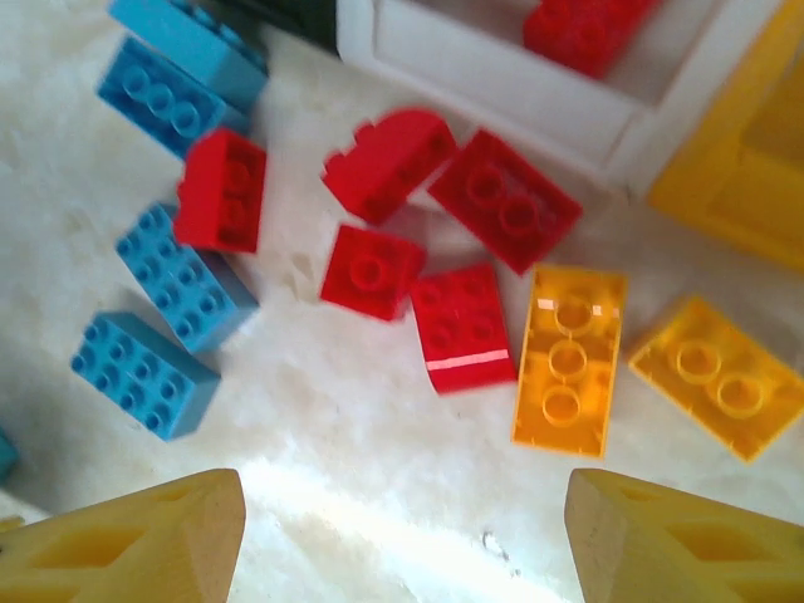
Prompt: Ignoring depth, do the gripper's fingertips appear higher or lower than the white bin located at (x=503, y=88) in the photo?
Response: In the photo, the gripper's fingertips appear lower than the white bin located at (x=503, y=88).

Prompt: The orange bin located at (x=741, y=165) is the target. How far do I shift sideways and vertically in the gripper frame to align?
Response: Go 9.3 cm right and 4.9 cm up.

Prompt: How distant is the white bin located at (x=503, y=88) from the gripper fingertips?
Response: It's 12.9 cm.

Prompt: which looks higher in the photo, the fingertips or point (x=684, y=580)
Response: The fingertips are higher in the photo.

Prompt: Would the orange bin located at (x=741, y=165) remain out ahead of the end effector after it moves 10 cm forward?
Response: no

